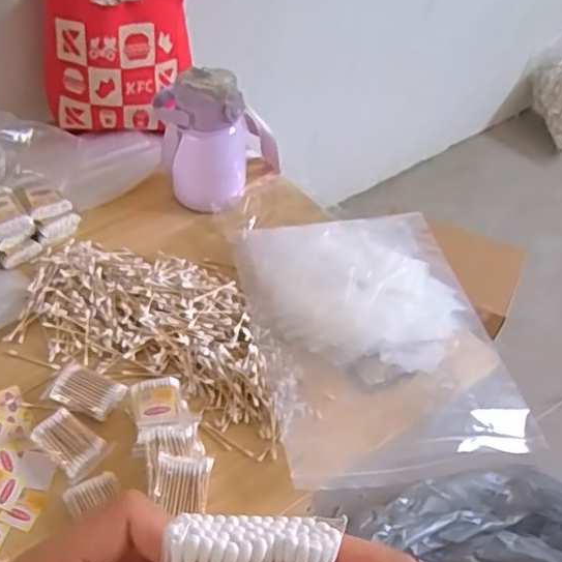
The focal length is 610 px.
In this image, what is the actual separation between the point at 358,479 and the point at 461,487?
56.6 centimetres

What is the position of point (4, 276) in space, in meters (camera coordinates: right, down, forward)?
(-0.360, -0.001, 0.784)

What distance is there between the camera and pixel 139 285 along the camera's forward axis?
2.449 ft

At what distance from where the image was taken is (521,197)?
1904 millimetres

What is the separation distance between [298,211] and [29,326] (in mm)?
416

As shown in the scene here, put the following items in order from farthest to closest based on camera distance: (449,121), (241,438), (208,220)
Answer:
(449,121), (208,220), (241,438)

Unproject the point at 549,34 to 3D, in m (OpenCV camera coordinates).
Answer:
(0.782, -0.693, 2.047)

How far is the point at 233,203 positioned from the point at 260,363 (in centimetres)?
29.8

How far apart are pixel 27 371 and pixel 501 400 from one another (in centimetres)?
54.4

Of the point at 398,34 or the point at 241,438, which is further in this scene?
the point at 398,34

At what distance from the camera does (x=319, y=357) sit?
0.712 meters

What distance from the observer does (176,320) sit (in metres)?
0.720

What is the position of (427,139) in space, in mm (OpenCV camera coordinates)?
(411, -379, 1889)

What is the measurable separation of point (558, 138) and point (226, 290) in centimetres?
154.7

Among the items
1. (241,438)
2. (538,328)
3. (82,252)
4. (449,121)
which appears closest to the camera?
(241,438)

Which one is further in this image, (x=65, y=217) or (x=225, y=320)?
(x=65, y=217)

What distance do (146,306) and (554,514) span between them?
0.867 m

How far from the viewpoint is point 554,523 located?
3.768 feet

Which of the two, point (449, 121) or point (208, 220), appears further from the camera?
point (449, 121)

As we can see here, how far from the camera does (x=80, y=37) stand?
0.902 metres

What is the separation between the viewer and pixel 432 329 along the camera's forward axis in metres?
0.750

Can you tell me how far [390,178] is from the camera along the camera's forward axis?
1853 millimetres

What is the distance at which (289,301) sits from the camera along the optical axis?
750 mm
